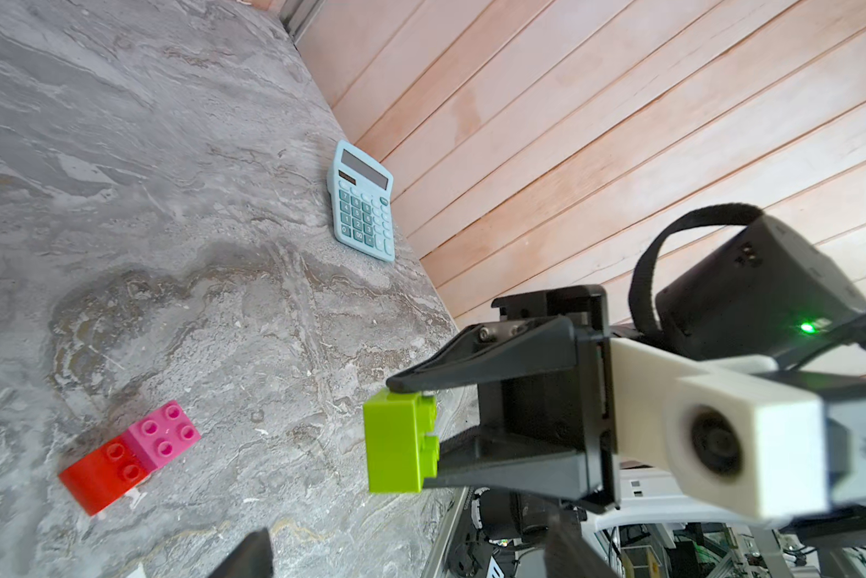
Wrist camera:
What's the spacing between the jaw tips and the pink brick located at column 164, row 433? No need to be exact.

22 cm

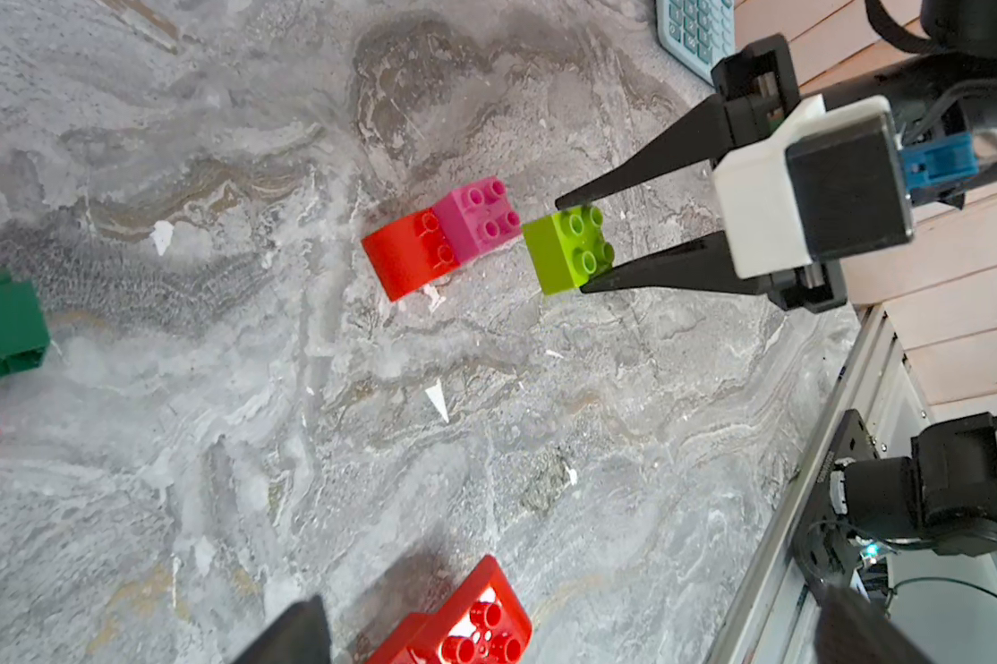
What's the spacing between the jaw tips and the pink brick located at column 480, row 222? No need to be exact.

21 cm

